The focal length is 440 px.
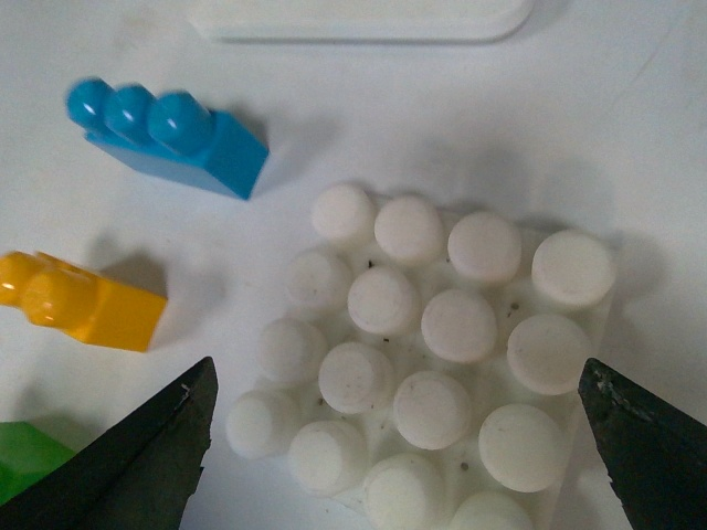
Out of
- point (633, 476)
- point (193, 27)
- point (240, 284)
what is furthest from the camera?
point (193, 27)

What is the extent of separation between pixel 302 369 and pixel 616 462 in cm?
11.8

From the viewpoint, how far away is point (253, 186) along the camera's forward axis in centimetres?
25.1

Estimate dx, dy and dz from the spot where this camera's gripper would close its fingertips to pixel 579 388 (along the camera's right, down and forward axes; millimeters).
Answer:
(45, 5, 3)

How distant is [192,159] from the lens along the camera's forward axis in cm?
22.2

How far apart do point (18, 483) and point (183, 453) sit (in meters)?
0.185

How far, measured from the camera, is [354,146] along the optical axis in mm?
235

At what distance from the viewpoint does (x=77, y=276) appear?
211 mm

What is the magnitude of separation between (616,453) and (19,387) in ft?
1.091

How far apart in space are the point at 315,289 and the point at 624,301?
4.80 inches

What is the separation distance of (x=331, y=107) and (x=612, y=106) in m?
0.140

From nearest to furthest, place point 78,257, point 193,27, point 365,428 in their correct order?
1. point 365,428
2. point 78,257
3. point 193,27

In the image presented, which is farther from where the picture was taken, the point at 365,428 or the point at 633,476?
the point at 365,428

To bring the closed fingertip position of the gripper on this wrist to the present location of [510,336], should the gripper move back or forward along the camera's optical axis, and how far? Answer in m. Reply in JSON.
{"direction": "forward", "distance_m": 0.052}

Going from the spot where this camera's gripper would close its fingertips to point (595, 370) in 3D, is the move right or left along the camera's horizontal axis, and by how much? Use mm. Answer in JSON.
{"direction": "right", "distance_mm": 45}

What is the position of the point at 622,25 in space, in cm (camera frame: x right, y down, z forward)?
(12.3, -11.2, 19.9)

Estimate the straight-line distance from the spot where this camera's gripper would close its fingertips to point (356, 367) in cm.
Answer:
6.9

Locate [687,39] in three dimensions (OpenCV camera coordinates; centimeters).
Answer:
(14.3, -9.9, 18.7)

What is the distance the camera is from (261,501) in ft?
0.646

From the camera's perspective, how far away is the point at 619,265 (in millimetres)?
173

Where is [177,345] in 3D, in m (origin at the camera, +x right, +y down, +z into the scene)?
(-0.097, 0.041, 0.241)

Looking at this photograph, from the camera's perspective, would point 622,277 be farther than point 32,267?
No

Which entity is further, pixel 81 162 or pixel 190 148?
pixel 81 162

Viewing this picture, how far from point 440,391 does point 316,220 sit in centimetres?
9.1

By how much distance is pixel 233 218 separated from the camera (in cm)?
25.1

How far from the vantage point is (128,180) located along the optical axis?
0.964 ft

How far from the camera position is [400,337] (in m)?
0.173
